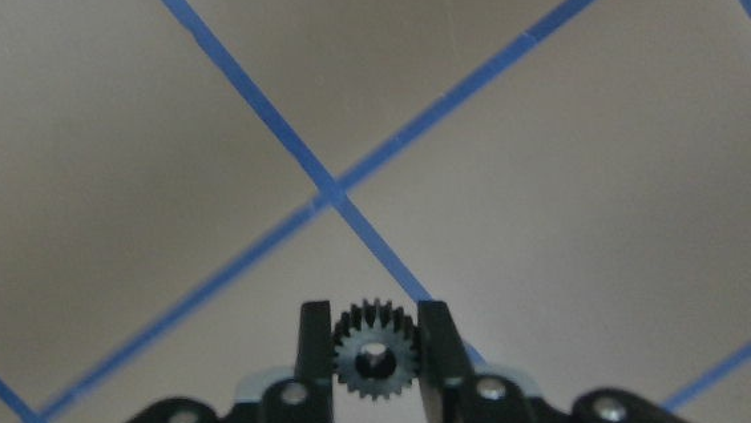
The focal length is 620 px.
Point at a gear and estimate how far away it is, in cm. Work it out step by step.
Location: (376, 359)
Edges: (373, 301), (378, 397)
Span in the image = sqrt((378 - 373)^2 + (397 - 301)^2) = 96 px
Physical span: about 2.1 cm
Distance from the camera = focal length * physical span / span in the image = 620 * 2.1 / 96 = 13.6 cm
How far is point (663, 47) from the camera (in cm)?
33.1
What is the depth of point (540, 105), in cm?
33.9
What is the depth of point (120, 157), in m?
0.346
